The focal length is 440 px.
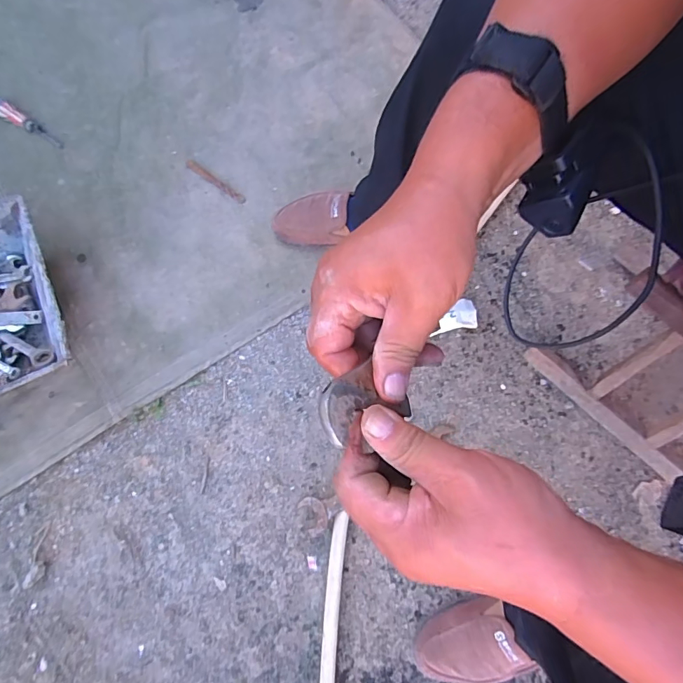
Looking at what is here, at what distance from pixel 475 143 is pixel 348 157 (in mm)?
630

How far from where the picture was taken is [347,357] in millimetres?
255

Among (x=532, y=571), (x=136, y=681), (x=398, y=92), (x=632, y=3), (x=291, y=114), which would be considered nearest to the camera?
(x=532, y=571)

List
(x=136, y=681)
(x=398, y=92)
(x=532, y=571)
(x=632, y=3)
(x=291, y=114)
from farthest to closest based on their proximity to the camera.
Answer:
(x=291, y=114) → (x=136, y=681) → (x=398, y=92) → (x=632, y=3) → (x=532, y=571)

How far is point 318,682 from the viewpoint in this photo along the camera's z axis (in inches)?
24.67

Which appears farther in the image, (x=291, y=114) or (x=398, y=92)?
(x=291, y=114)

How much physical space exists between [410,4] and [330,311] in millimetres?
936

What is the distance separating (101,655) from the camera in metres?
0.618

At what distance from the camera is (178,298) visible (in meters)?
0.739

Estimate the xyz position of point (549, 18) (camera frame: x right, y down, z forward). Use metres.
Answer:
(0.106, -0.165, 0.231)

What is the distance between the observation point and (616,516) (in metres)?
0.682

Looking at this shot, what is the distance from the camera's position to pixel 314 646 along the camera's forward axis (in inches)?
25.06

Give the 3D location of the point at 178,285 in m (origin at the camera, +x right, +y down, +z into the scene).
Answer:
(-0.280, -0.096, 0.741)

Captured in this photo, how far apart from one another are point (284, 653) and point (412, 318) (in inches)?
24.79

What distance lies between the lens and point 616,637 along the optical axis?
19.7 cm

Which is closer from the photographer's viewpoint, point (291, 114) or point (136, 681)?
point (136, 681)

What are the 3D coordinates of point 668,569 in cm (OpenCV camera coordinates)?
(15.1, 10.6, 20.8)

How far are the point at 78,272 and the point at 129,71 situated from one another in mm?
426

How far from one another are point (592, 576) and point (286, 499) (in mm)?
543

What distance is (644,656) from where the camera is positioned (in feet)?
0.632

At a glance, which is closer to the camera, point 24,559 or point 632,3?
point 632,3

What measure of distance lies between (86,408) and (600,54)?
76.6 cm

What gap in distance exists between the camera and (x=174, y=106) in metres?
0.831
